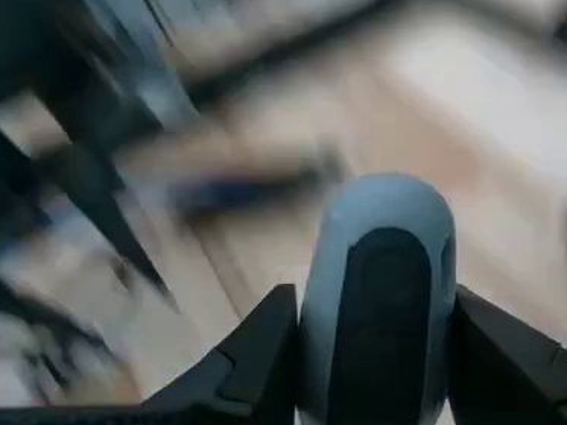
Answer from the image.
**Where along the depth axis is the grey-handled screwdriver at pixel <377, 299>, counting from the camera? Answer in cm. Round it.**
8

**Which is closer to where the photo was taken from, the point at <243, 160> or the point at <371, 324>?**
point at <371, 324>

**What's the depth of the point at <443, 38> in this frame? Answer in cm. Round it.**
48

